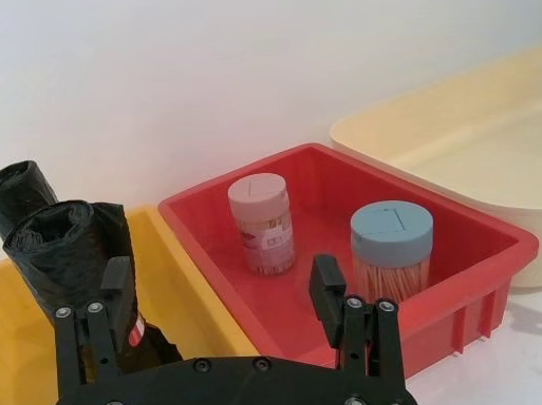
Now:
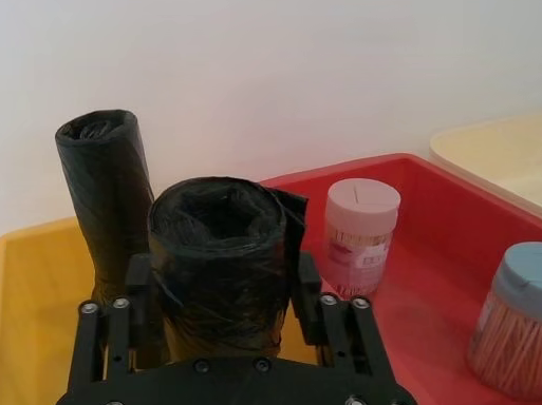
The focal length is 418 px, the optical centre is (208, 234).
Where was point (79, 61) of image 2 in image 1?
[10, 123]
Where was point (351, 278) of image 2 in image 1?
[263, 260]
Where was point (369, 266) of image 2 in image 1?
[274, 246]
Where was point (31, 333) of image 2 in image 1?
[5, 347]
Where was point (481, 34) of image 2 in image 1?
[364, 27]
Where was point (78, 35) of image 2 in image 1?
[4, 103]
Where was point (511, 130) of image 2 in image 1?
[411, 103]
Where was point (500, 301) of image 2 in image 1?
[354, 255]
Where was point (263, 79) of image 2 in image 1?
[167, 106]
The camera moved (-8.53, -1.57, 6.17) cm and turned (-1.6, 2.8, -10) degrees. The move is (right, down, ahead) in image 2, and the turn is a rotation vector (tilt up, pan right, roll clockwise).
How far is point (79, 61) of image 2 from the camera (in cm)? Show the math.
Same point in image 1: (10, 123)
Lens distortion: small
With the camera's turn undone = (10, 123) rotated by (1.6, -2.8, 10) degrees = (7, 72)
Shift in x = 7 - 79 = -72 px
Pixels from centre = 7 - 208 = -201 px
Depth = (focal length · move right - pixels from centre · move ahead) / shift = (418 · (-8.53) - (-201) · 6.17) / (-72) = (-3565.54 - (-1240.17)) / (-72) = -2325.37 / (-72) = 32.3 cm
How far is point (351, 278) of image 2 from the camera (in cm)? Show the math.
Same point in image 1: (263, 260)
Lens distortion: small
With the camera's turn undone = (263, 260) rotated by (1.6, -2.8, 10) degrees = (238, 256)
Shift in x = 238 - 351 = -113 px
Pixels from centre = 238 - 208 = 30 px
Depth = (focal length · move right - pixels from centre · move ahead) / shift = (418 · (-8.53) - 30 · 6.17) / (-113) = (-3565.54 - 185.1) / (-113) = -3750.64 / (-113) = 33.2 cm
